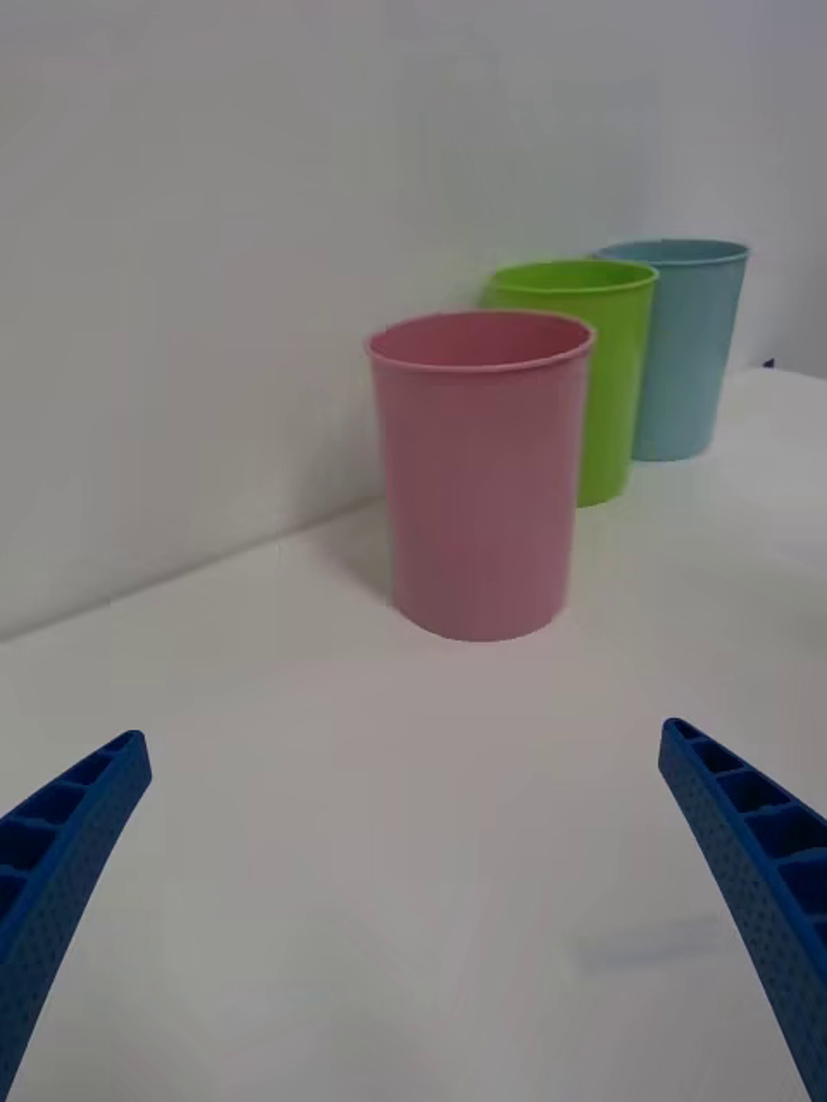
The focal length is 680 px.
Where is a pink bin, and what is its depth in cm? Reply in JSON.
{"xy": [481, 441], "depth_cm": 45.2}
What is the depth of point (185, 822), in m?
0.42
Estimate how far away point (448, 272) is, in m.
0.69
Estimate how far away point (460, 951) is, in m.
0.34
